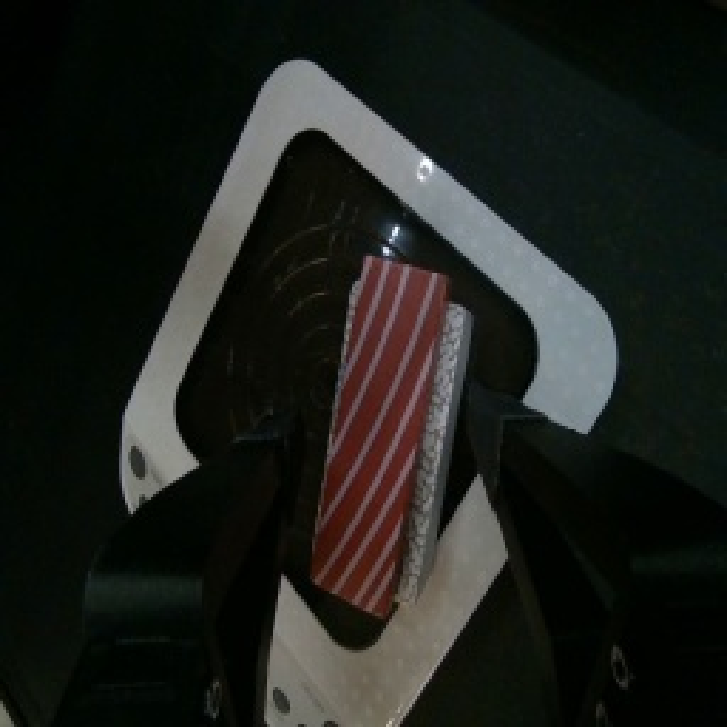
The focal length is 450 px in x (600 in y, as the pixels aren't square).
depth of the white tray at [558, 330]: 14.2 centimeters
closer to viewer pixel [208, 146] vs pixel [450, 606]: pixel [450, 606]
estimated depth of pixel [72, 364]: 24.6 centimeters
pixel [52, 450] depth from viewpoint: 25.1 centimeters
pixel [234, 186] distance from viewpoint: 18.9 centimeters
point-to-point distance the white tray at [558, 330]–pixel [558, 356]: 0.6 centimeters
